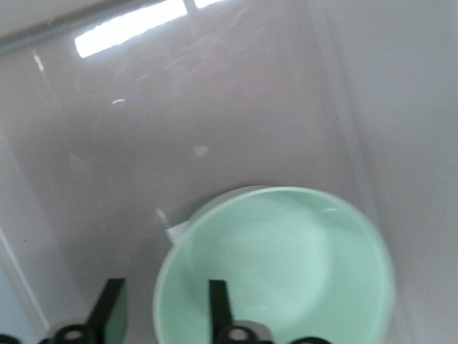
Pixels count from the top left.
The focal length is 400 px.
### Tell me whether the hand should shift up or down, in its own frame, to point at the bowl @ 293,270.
down

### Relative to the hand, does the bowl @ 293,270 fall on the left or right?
right

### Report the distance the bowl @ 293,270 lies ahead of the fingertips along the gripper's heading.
8.4 centimeters

